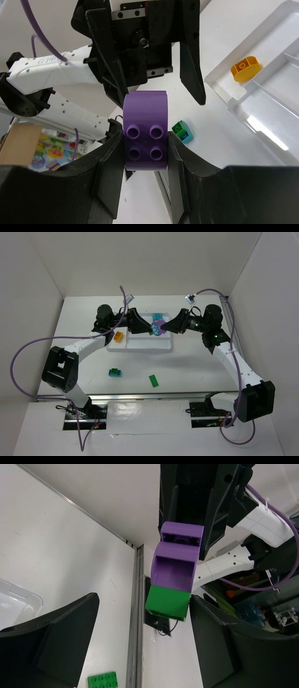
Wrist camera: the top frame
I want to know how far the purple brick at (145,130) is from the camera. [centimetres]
The purple brick at (145,130) sits about 12.8 centimetres away.
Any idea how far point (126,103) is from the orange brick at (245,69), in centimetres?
roughly 38.8 centimetres
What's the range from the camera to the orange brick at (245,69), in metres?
Estimated at 0.426 metres.
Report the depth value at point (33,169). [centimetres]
Depth: 73.6 centimetres.
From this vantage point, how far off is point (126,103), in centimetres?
Estimated at 13.1 centimetres.
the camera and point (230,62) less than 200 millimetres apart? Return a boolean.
false
